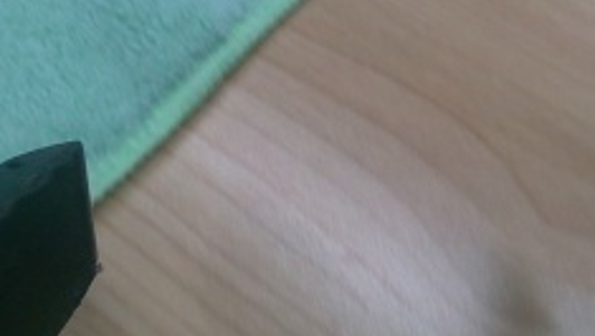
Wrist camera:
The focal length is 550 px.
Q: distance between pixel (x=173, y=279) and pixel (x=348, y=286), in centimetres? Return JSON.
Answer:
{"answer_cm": 3.8}
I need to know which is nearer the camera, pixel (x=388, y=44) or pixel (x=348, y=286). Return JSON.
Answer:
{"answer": "pixel (x=348, y=286)"}
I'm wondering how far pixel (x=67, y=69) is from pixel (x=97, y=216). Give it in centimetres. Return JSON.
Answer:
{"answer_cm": 4.2}
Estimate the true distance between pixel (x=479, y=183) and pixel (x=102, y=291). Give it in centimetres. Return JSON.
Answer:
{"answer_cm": 8.8}
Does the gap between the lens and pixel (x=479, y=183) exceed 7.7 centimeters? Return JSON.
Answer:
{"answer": true}
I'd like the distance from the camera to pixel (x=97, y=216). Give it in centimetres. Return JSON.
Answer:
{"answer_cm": 12.7}
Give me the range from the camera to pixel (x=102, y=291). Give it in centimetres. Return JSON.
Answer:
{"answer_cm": 12.1}
